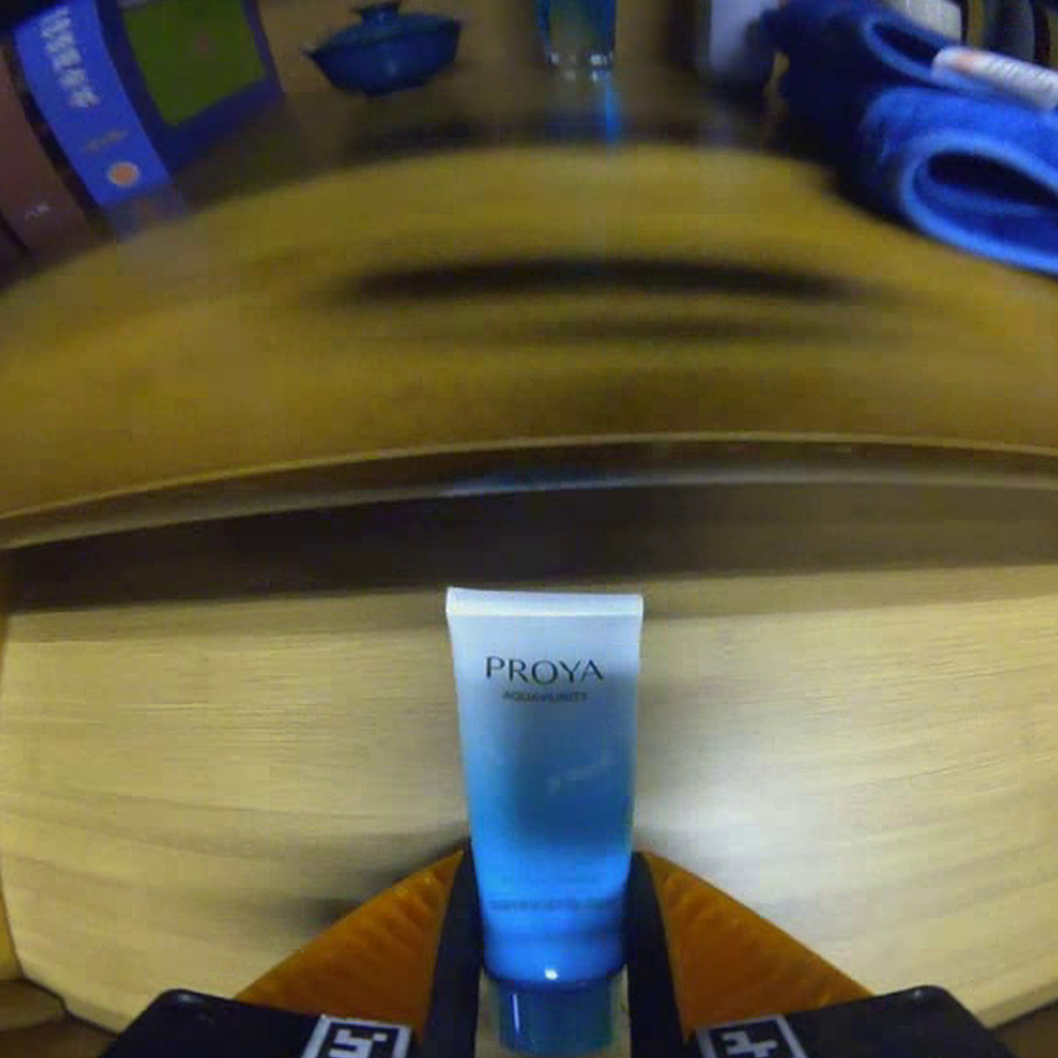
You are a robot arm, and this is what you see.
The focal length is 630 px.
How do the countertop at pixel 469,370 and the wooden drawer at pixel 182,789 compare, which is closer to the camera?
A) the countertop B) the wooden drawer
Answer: A
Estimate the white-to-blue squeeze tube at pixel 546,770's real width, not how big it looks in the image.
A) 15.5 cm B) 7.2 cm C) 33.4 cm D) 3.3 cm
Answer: D
